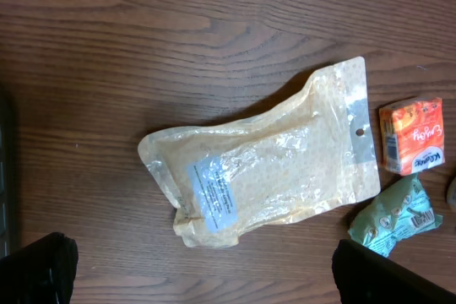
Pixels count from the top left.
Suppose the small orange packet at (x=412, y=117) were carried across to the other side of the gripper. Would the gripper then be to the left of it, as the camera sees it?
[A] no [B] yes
A

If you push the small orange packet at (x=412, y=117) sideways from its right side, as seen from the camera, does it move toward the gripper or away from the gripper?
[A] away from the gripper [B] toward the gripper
B

